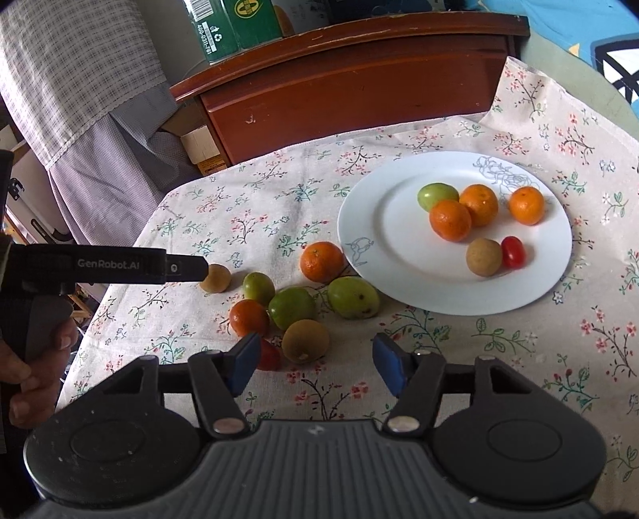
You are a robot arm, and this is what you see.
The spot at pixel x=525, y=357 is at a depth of 14.2 cm.
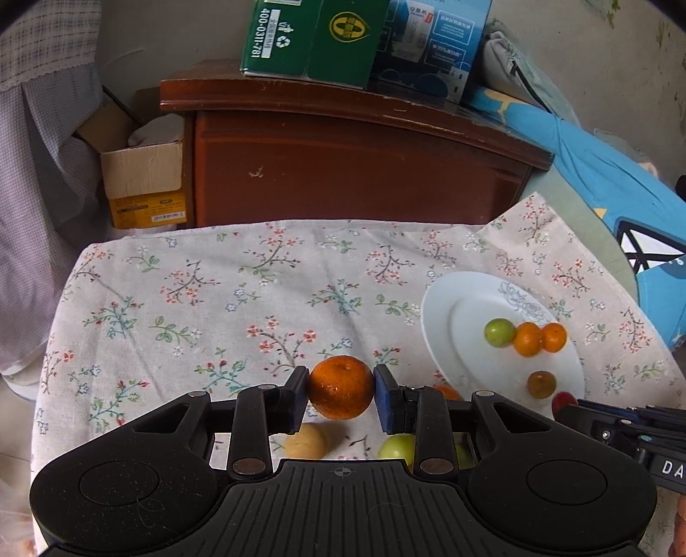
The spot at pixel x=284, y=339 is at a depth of 25.2 cm.
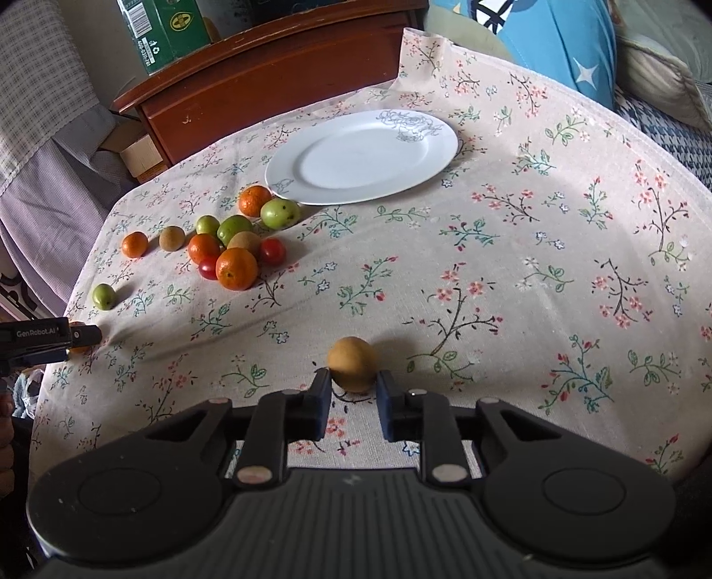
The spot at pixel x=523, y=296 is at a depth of 18.6 cm.
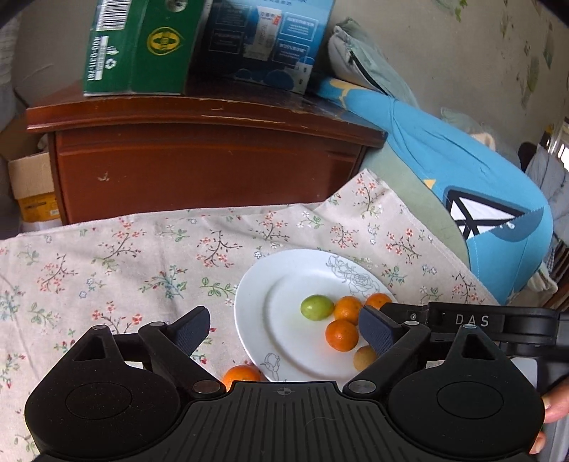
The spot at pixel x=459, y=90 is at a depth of 83.0 cm.
